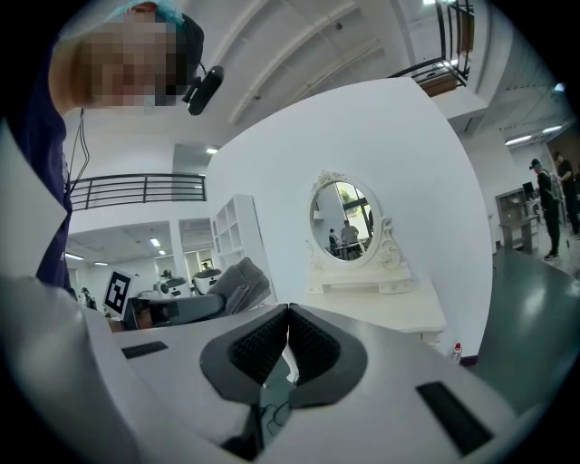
How far away does the point at x=324, y=247 sit from the point where this was shot? Answer: 104.0 centimeters from the camera.
the point at x=188, y=230 further than 100 centimeters from cam
Yes or no? Answer: Yes
camera to the point at x=382, y=305 distance pls Answer: I'd say 55.3 centimeters.
How far is the point at x=269, y=146 from the point at x=349, y=219? Answer: Close to 116.6 centimeters.
How far is the point at x=382, y=305 to the point at x=410, y=265? Answer: Roughly 31.6 centimeters in a straight line.
Is the point at x=181, y=131 or is the point at x=269, y=146 the farther one from the camera? Answer: The point at x=181, y=131.
Looking at this photo, what's the depth of the point at x=349, y=219? Answer: It's about 88.3 centimeters away.
